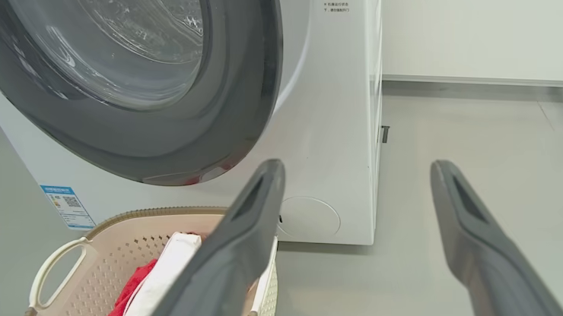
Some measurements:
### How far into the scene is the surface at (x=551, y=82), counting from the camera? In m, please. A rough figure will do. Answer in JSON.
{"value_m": 0.90}

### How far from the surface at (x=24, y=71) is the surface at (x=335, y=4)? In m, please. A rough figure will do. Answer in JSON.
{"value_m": 0.41}

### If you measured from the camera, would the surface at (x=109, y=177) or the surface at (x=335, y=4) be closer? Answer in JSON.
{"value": "surface at (x=335, y=4)"}

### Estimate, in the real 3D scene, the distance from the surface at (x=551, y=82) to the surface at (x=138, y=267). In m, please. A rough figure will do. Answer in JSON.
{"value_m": 1.04}

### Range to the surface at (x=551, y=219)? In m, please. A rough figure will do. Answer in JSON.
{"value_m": 0.63}

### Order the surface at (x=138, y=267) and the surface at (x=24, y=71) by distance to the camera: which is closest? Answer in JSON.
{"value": "surface at (x=24, y=71)"}

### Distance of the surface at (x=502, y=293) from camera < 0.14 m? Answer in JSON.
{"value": true}

